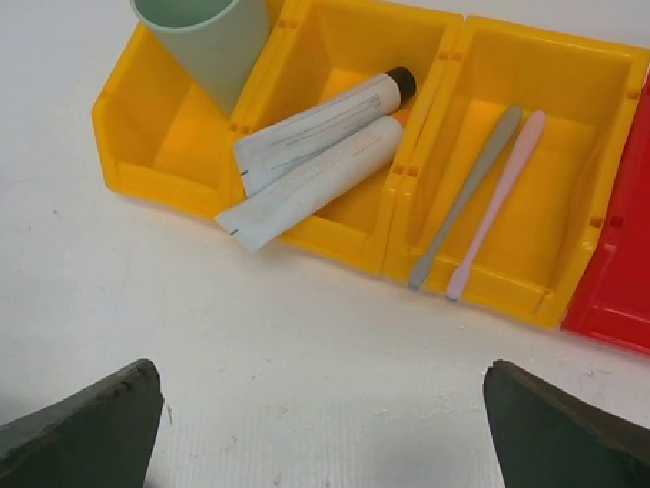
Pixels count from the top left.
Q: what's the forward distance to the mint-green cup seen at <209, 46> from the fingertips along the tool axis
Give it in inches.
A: 11.3
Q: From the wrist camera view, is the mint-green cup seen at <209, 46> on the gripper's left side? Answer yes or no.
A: yes
